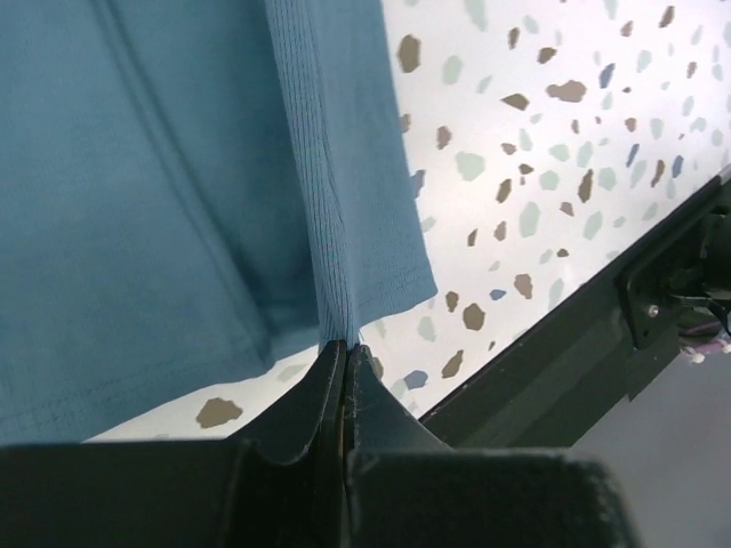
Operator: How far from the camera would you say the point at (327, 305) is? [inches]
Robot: 5.6 inches
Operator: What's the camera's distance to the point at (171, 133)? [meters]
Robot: 0.164 meters
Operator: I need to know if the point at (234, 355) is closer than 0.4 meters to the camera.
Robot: yes
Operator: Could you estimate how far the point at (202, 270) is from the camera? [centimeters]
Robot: 17.2 centimeters
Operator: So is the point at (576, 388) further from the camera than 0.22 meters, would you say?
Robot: yes
